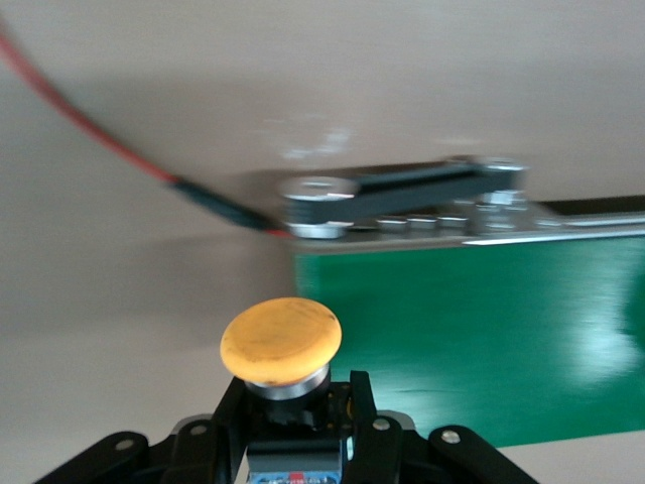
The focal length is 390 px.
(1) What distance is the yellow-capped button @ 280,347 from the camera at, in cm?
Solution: 11.6 centimeters.
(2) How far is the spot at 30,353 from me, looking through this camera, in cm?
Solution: 25.6 centimeters.
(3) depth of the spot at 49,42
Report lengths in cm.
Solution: 18.0 centimeters.
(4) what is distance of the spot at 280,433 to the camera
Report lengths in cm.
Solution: 12.5 centimeters.
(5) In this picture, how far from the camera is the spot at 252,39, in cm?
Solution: 19.0 centimeters.
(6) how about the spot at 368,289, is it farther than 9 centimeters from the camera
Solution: Yes.
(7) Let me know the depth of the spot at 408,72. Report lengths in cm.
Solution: 20.6 centimeters.
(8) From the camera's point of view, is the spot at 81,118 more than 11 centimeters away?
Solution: Yes.
